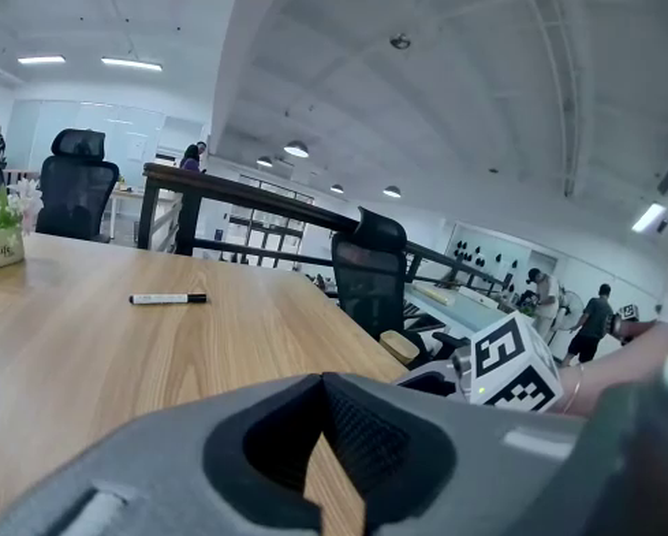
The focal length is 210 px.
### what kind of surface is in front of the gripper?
It's a light wood-grain tabletop in an open, office-like room.

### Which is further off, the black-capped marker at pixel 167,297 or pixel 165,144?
Pixel 165,144

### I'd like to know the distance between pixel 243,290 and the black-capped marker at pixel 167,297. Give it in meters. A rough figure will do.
0.2 meters

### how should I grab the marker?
Close the jaws gently across the middle of its barrel and keep the cap on.

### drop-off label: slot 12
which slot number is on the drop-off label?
The drop-off label says slot 12.

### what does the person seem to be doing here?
Probably a tabletop pick-up with hand-held grippers

